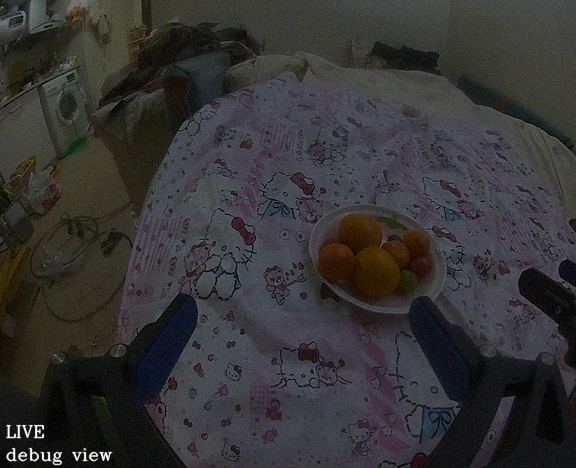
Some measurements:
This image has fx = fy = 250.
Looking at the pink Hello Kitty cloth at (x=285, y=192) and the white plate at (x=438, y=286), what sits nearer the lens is the white plate.
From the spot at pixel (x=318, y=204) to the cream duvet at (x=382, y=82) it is 42.7in.
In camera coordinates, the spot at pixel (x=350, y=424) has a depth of 7.1in.
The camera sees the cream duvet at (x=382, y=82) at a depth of 41.8in.
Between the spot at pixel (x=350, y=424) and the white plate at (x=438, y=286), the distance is 7.9in.
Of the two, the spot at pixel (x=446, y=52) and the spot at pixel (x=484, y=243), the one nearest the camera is the spot at pixel (x=484, y=243).
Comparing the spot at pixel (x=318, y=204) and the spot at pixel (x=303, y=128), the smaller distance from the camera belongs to the spot at pixel (x=318, y=204).
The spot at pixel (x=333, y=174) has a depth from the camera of 17.7in.
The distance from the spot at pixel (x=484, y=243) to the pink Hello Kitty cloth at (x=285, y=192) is 14.2in.
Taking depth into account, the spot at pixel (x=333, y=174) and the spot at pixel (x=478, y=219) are 11.7in apart.
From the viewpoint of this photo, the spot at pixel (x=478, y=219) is 14.8in away.
